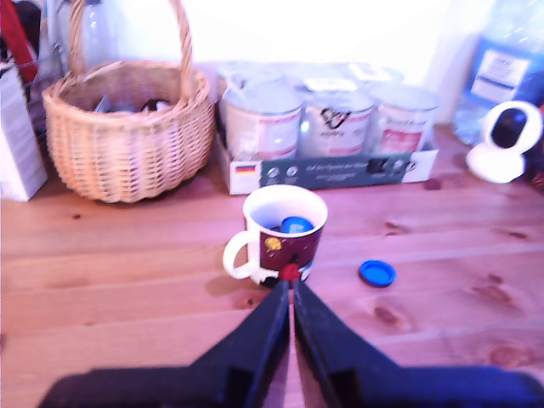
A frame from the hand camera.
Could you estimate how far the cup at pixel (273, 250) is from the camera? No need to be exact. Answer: Approximately 36cm.
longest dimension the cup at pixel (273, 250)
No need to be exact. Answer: Approximately 11cm.
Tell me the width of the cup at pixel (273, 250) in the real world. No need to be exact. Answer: Approximately 7cm.
